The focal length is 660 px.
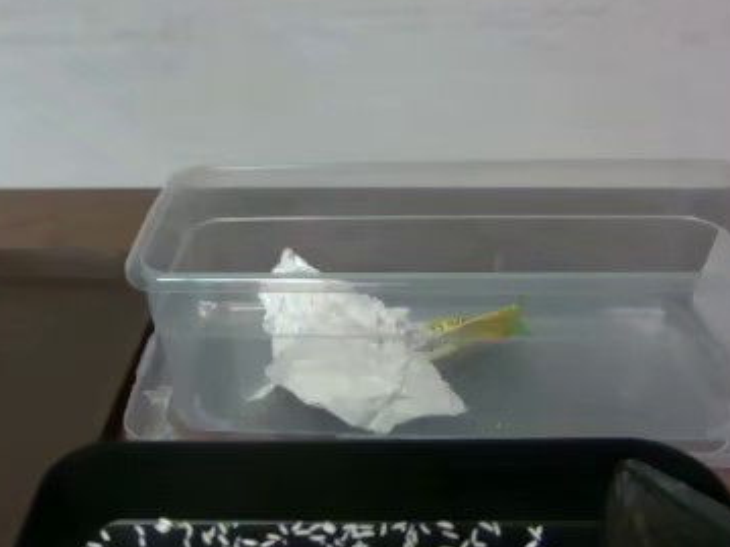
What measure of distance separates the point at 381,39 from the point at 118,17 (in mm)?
218

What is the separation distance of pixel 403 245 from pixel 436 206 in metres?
0.029

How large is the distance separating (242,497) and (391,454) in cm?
6.7

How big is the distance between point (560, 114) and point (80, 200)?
425 mm

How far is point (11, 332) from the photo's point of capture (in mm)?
390

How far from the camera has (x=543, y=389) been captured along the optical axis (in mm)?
372

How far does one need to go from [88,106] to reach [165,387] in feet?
1.080

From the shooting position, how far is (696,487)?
28.2 cm

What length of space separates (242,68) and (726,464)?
1.433 feet

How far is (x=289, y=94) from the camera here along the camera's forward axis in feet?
1.853

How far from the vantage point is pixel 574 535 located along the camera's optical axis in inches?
11.37

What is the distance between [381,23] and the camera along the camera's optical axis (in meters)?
0.542

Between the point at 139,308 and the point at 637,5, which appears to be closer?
the point at 139,308

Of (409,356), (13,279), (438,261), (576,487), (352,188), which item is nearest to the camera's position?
(576,487)

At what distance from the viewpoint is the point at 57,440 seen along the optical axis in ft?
1.028

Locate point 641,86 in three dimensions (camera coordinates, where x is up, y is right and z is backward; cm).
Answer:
(15.2, 22.1, -57.7)

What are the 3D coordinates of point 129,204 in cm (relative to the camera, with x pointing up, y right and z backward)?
(6.2, -21.1, -56.7)

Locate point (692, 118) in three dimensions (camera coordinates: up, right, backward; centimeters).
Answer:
(12.8, 26.7, -59.2)

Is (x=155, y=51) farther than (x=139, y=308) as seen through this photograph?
Yes

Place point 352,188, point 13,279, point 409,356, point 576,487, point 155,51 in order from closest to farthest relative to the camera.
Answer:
point 576,487, point 409,356, point 352,188, point 13,279, point 155,51

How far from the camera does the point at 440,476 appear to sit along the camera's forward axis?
287 millimetres

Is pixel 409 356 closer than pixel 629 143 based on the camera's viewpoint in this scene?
Yes

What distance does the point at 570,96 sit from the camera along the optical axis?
1.896 feet
